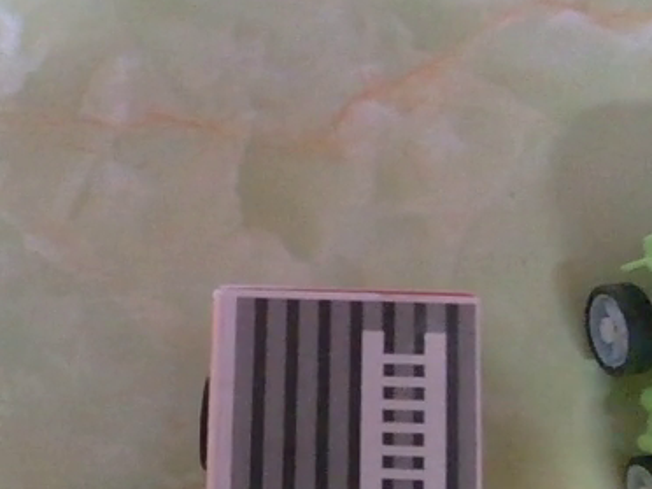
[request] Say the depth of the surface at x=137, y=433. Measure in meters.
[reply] Its depth is about 0.096 meters.
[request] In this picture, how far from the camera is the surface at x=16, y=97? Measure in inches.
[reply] Around 4.2 inches.
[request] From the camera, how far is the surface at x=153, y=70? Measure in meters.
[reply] Close to 0.109 meters.
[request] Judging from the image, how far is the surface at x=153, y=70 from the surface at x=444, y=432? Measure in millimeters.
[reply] Estimated: 74 millimeters.
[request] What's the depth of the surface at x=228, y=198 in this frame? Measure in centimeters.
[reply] Close to 10.6 centimeters.
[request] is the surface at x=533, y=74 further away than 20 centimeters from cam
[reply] No.
